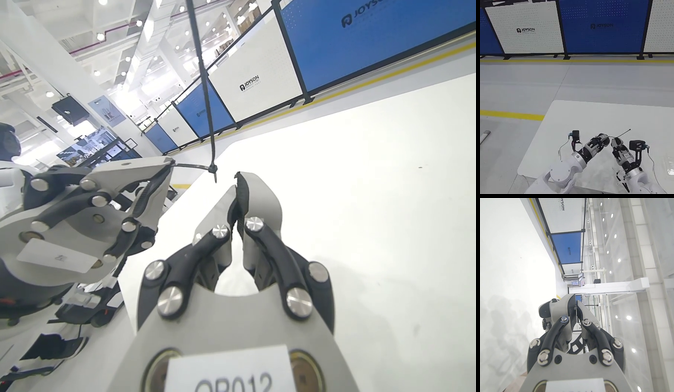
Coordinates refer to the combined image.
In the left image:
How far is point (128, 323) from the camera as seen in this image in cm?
117.2

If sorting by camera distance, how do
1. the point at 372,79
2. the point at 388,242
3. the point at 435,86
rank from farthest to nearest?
the point at 372,79
the point at 435,86
the point at 388,242

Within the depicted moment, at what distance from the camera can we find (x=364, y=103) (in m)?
1.459

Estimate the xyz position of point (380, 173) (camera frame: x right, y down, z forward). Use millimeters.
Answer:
(191, -17, 231)

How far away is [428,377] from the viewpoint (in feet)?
0.343

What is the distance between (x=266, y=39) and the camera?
194.0 centimetres

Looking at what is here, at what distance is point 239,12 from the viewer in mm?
4642

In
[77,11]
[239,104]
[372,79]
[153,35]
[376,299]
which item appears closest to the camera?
[376,299]

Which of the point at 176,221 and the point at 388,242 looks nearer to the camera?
the point at 388,242

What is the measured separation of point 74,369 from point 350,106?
10.035ft

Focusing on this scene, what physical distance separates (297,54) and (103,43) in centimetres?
519.8

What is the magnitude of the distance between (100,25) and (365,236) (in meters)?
6.163

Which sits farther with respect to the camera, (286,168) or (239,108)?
(239,108)

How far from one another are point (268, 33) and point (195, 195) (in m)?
2.272

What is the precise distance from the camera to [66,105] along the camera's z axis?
3.667 meters

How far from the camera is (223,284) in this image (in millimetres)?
237

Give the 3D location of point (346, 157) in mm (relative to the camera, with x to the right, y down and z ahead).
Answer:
(179, -48, 286)

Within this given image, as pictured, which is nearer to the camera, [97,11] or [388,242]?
[388,242]

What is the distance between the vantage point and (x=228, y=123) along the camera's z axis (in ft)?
10.361

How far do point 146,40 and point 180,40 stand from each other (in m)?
0.920

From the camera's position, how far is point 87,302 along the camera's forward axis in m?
1.164

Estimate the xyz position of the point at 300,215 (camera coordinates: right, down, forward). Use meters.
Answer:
(0.089, 0.044, 0.254)

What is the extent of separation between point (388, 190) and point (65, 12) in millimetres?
6299
